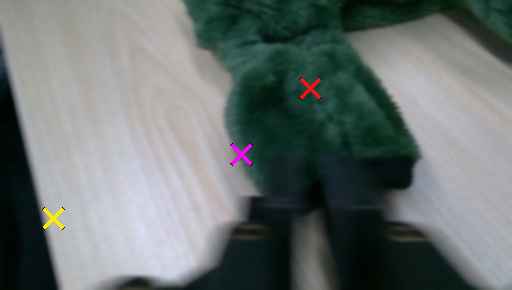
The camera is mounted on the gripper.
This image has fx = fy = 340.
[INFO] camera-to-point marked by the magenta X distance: 11.8 cm
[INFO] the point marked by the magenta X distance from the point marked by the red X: 3.4 cm
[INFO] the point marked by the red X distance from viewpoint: 12.3 cm
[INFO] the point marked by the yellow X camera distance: 15.6 cm
